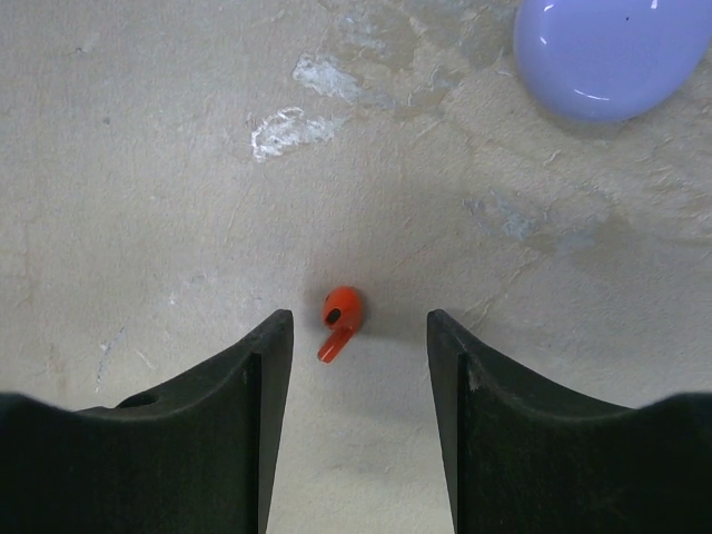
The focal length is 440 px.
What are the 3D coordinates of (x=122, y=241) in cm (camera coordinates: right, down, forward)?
(-9.0, -1.2, 16.3)

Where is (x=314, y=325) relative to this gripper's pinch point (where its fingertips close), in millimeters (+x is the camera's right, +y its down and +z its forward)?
(-17, 4, 17)

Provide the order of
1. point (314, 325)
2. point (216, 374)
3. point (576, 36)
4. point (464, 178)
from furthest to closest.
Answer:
point (314, 325) → point (464, 178) → point (576, 36) → point (216, 374)

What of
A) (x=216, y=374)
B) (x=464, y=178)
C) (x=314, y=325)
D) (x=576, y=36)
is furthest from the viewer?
(x=314, y=325)

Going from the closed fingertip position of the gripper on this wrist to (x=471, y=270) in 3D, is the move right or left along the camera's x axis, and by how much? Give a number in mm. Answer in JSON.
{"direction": "right", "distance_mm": 39}

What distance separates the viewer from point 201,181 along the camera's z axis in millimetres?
153

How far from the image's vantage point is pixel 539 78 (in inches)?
4.75

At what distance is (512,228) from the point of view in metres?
0.148

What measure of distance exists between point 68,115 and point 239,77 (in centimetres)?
6.3

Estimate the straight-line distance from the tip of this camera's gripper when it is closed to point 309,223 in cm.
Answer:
3.8

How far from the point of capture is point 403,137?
14.2 centimetres

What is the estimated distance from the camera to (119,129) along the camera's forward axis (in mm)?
149

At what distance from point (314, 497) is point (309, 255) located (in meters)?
0.113

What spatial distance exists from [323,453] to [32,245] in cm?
14.2

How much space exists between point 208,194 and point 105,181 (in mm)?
39

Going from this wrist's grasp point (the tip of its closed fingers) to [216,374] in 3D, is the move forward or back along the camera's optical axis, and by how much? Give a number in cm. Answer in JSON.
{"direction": "back", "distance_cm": 6.0}

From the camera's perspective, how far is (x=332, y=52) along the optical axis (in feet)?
0.445

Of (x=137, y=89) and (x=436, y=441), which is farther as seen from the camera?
(x=436, y=441)

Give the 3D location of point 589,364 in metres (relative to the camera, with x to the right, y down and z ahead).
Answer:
(0.084, 0.034, 0.161)

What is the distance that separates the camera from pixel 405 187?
14.7cm

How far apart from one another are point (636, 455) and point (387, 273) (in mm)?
119

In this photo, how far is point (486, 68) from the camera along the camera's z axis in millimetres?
133

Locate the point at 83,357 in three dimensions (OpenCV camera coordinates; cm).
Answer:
(-11.7, 3.6, 18.1)

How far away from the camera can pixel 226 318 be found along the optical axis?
169mm

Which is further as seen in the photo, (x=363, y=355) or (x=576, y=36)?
(x=363, y=355)

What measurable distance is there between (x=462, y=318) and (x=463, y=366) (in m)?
0.066

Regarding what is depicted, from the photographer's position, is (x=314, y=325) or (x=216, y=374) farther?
(x=314, y=325)
